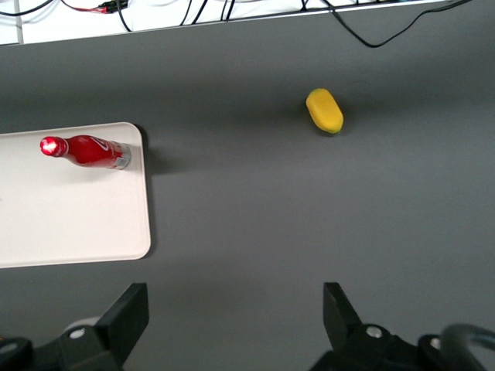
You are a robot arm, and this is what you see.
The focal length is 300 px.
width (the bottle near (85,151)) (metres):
0.047
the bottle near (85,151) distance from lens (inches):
17.8
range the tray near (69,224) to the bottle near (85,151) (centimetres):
21.9
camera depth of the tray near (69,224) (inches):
23.3
